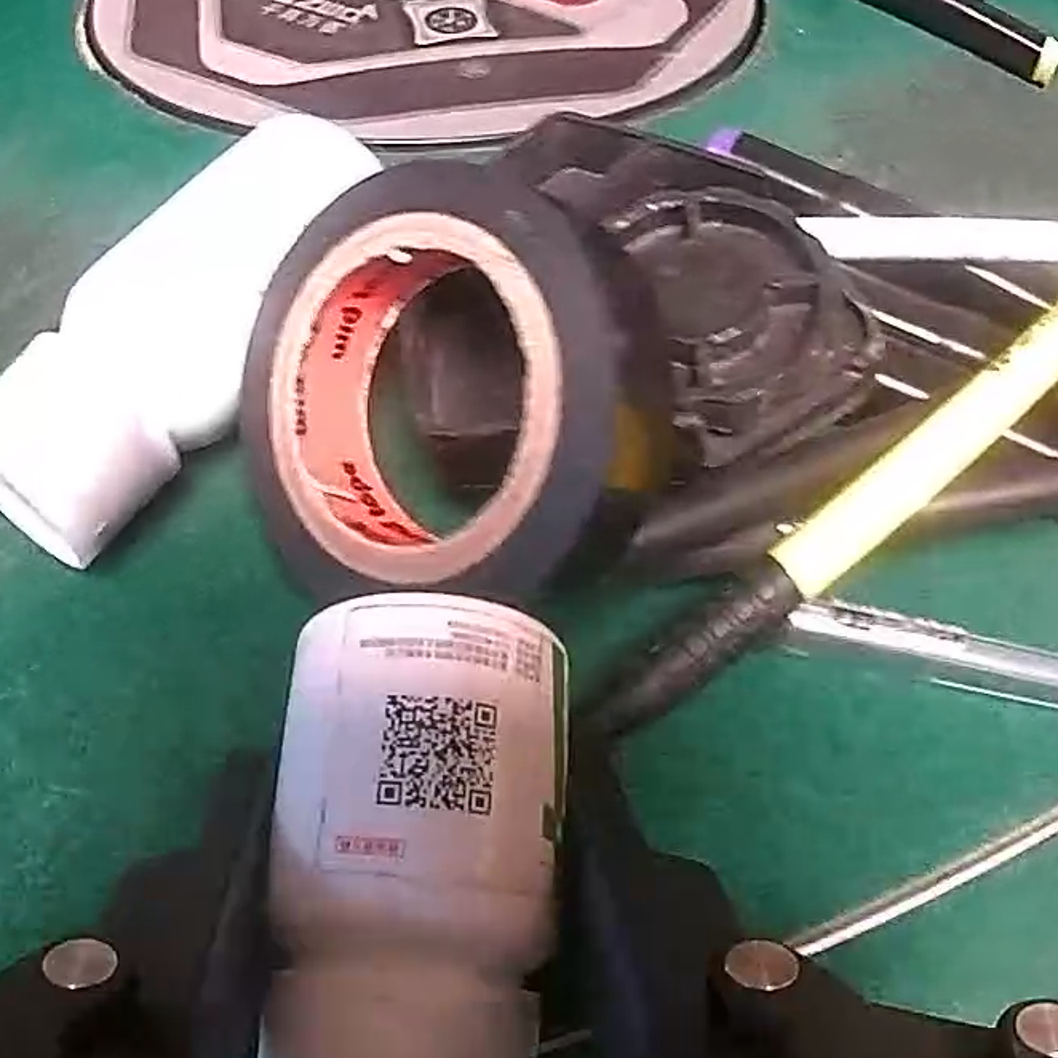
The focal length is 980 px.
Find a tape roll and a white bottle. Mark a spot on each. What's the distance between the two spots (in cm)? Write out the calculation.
Tape roll: pixel (588, 459), depth ≈ 10.7 cm
White bottle: pixel (411, 870), depth ≈ 9.1 cm
Difference in the image plane ≈ 4.5 cm
Depth difference = 10.7 - 9.1 = 1.6 cm
Total distance = √(difference in the image plane² + depth difference²) = √(4.5² + 1.6²) = 4.8 cm
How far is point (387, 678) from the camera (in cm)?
10.2
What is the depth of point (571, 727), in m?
0.119
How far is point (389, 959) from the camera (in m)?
0.088
